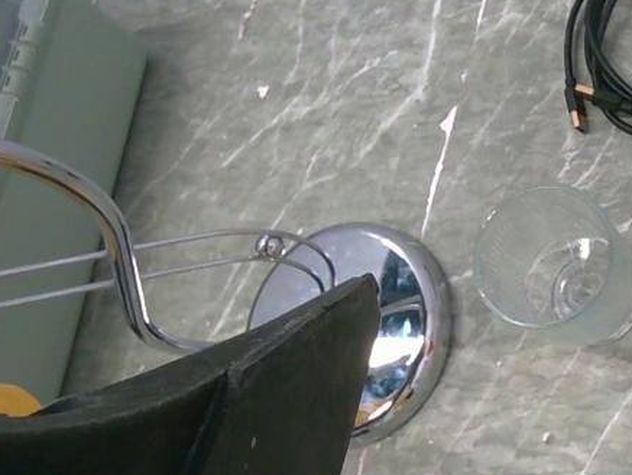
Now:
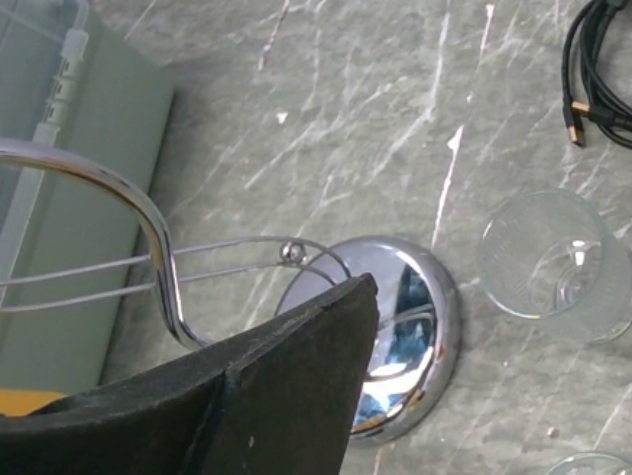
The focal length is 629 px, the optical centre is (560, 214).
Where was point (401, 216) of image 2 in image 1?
[389, 202]
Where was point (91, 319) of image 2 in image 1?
[57, 305]
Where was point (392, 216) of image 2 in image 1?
[380, 201]
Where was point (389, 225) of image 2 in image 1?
[377, 211]
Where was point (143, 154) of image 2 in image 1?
[113, 126]
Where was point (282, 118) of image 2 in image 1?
[263, 91]
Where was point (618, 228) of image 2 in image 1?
[621, 221]
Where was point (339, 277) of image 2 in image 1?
[320, 269]
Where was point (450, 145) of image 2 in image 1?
[443, 127]
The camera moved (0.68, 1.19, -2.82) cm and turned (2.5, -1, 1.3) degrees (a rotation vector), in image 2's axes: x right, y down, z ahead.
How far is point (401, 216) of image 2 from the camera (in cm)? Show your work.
Match in image 1: (389, 202)
Lens distortion: small
Without the rotation = (389, 202) rotated by (-2.5, 1, -1.3) degrees = (401, 233)
Parallax in y = 233 - 216 = 17 px
Pixels from centre = 233 - 214 = 19 px
Depth = (focal length * move down - pixels from centre * move ahead) / parallax = (629 * 1.19 - 19 * (-2.82)) / 17 = (748.51 - (-53.58)) / 17 = 802.09 / 17 = 47.2 cm
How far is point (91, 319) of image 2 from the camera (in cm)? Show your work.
Match in image 1: (57, 305)
Lens distortion: too large to triangulate
Depth ≈ 49.7 cm
